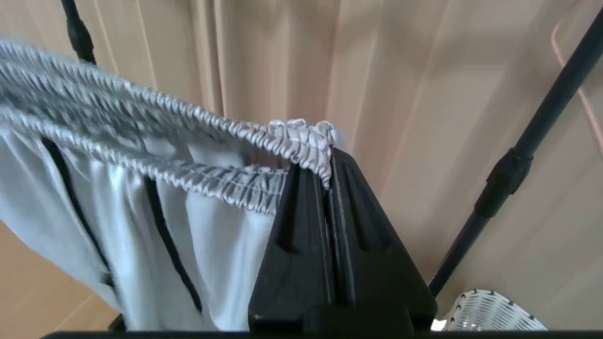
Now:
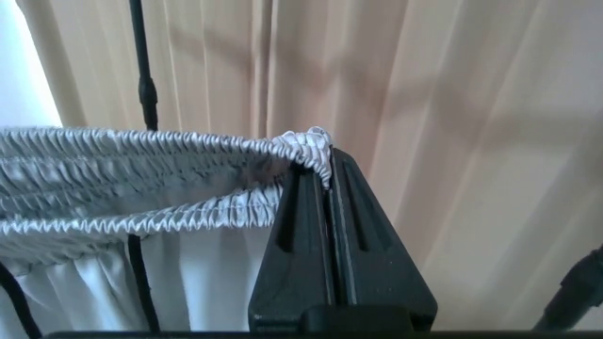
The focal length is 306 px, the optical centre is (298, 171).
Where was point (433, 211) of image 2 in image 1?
[388, 139]
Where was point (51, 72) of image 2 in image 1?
out of view
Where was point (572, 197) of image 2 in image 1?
[506, 113]
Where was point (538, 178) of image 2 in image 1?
[478, 98]
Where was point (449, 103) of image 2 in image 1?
[397, 29]
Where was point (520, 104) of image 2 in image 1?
[461, 27]
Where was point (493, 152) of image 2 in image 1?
[438, 76]
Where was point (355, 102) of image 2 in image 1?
[306, 35]
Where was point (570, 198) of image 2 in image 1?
[505, 114]
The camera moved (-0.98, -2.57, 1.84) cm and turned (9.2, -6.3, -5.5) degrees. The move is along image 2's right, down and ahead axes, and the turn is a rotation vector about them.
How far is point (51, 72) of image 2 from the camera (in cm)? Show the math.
Same point in image 1: out of view, so can't triangulate
Depth ≈ 112.0 cm
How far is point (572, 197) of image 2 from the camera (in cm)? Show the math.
Same point in image 1: (506, 113)
Lens distortion: too large to triangulate
Depth ≈ 54.1 cm
